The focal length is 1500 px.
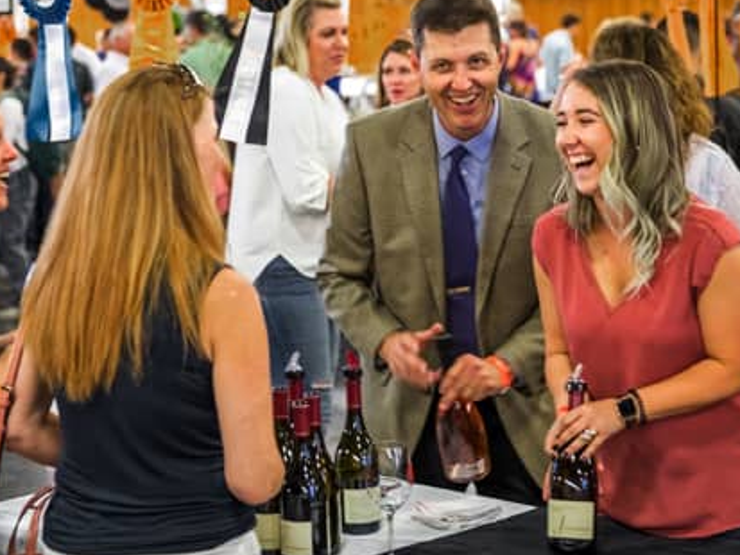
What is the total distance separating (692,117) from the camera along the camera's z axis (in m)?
3.15

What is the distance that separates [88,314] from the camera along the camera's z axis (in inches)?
78.5

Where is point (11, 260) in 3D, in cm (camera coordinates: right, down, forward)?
(-218, -10, 905)

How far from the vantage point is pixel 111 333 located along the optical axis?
1.97m

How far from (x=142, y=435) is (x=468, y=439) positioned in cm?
87

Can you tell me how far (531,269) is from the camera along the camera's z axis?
117 inches

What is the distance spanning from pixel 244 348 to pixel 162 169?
0.27 metres

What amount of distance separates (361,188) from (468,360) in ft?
1.68

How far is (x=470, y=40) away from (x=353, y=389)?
827 mm

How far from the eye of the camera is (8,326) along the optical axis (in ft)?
26.5

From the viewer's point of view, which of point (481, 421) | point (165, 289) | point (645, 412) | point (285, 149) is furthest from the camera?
point (285, 149)

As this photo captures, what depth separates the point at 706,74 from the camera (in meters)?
4.17

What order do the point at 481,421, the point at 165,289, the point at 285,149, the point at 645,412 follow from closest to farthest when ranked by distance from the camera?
1. the point at 165,289
2. the point at 645,412
3. the point at 481,421
4. the point at 285,149

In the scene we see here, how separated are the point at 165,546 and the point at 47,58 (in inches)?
61.1

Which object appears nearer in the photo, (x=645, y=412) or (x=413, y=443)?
(x=645, y=412)

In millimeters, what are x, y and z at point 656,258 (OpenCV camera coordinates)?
(455, -30, 2411)

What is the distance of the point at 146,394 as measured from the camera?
6.53 ft

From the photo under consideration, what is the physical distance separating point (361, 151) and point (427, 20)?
310 millimetres

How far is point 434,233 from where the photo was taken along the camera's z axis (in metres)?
3.00

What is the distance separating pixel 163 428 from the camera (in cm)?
200

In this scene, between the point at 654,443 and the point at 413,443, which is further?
the point at 413,443

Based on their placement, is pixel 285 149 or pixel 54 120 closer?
pixel 54 120

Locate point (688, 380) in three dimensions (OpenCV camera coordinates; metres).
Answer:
(0.50, 0.16, 2.39)
